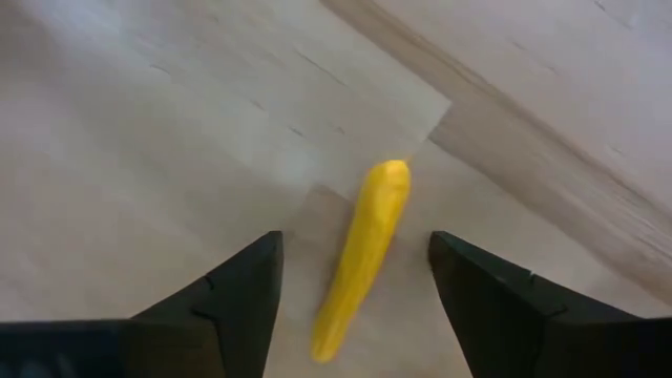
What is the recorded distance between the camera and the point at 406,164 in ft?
0.342

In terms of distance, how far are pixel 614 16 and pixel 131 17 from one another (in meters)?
0.140

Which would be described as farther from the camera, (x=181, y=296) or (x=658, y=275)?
(x=658, y=275)

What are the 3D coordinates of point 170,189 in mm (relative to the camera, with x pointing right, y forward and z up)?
(-51, 106, 0)

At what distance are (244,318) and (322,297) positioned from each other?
4.3 centimetres

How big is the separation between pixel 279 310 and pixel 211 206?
1.59 inches

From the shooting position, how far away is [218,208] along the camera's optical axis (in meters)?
0.107

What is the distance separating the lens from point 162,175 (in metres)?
0.106

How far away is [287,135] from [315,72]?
0.80 inches

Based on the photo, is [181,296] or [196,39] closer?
[181,296]

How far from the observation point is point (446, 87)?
101 millimetres

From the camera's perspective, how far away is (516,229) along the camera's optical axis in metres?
0.107

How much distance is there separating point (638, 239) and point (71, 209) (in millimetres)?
180

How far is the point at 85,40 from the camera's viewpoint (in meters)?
0.101

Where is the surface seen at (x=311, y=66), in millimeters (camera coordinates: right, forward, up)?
(-7, 101, 36)

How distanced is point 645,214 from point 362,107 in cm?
9.4

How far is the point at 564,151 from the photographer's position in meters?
0.103

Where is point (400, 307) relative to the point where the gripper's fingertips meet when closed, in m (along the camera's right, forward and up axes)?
(0.011, 0.002, -0.020)

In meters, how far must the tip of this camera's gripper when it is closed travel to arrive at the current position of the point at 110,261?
0.084

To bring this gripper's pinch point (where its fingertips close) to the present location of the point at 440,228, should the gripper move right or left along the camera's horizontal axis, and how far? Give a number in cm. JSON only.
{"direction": "right", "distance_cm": 2.3}

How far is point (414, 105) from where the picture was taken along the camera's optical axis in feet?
0.334

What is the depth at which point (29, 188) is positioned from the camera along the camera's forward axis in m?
0.107

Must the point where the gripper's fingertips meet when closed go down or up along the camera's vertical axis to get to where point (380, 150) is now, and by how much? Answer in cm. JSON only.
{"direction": "up", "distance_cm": 3.0}

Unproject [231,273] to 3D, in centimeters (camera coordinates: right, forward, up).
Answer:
(-2.3, 7.7, -1.9)

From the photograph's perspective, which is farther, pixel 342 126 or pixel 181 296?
pixel 342 126
